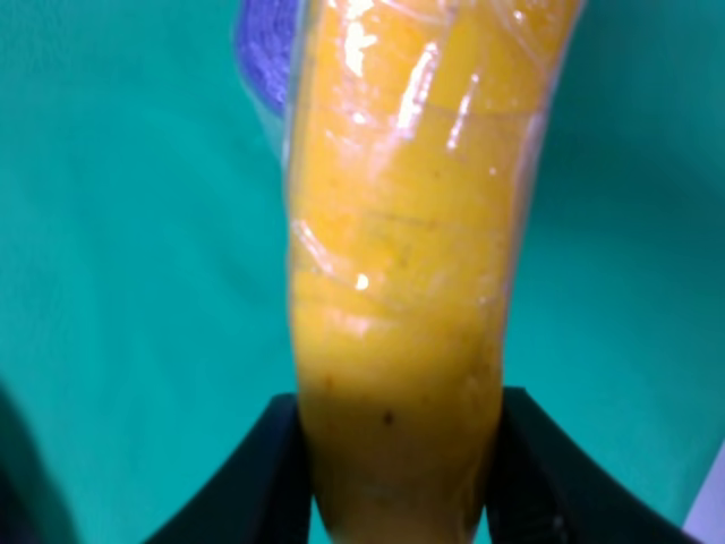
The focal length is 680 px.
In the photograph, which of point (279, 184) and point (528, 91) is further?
point (279, 184)

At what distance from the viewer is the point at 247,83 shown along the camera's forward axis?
0.698 feet

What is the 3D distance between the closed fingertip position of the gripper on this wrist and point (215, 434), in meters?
0.21

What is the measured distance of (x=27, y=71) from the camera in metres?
0.31

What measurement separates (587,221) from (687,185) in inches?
2.05

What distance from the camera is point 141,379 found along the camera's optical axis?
31.0cm

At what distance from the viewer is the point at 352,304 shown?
104 mm

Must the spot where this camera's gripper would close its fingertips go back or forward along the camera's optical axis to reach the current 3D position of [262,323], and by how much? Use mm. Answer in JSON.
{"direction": "forward", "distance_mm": 192}

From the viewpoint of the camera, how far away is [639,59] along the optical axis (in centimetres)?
33.3

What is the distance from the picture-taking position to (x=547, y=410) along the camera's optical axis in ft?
1.07

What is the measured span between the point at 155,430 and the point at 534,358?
177 millimetres

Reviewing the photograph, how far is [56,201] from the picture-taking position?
1.014ft

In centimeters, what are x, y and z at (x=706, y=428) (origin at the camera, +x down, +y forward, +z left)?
(7.3, 33.2, -16.2)

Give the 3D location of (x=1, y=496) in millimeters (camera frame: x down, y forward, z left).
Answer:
(91, 286, 152)

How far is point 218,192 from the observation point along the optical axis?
315 mm

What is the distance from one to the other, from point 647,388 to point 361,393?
10.33 inches

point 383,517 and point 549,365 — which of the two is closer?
point 383,517

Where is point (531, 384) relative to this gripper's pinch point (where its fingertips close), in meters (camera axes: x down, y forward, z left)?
(0.021, 0.201, -0.074)

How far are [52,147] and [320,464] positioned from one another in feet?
0.83

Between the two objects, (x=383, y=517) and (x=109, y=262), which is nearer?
(x=383, y=517)

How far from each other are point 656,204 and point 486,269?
0.26 meters

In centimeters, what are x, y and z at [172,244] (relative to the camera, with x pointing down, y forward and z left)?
(-1.5, 31.3, 8.9)

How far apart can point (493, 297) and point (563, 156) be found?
24.3cm

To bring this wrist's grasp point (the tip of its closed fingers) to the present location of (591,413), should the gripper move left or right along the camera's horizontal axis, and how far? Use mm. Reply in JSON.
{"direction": "right", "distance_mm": 102}

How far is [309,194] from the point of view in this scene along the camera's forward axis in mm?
104
